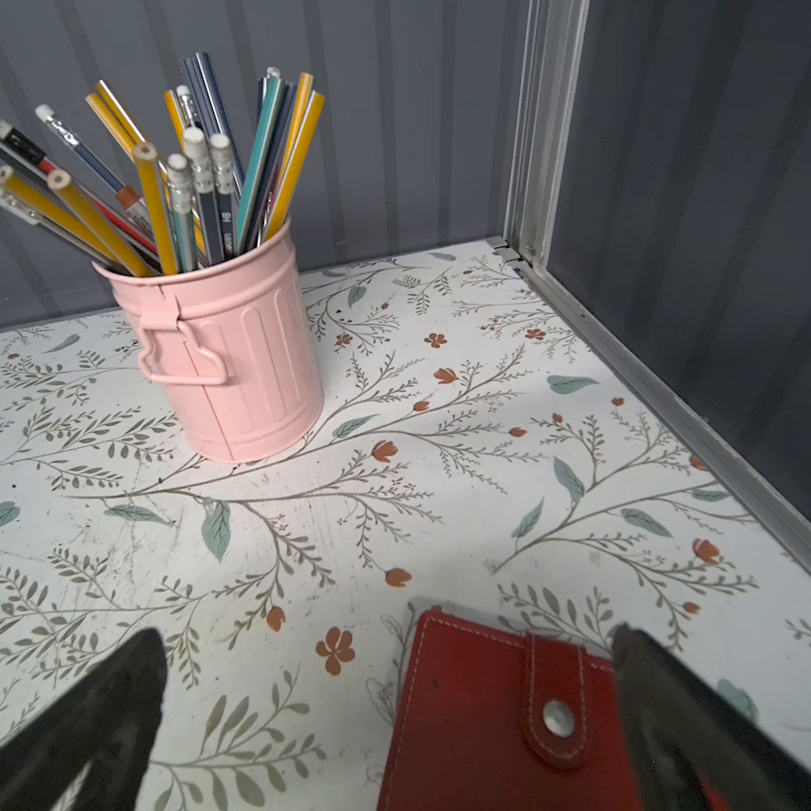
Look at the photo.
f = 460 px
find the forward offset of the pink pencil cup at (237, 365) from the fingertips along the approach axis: 14.8 centimeters
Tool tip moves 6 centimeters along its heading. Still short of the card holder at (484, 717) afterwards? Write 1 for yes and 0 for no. 0
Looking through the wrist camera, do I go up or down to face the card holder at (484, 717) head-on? down
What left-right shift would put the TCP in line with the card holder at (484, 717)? right by 3.3 centimeters
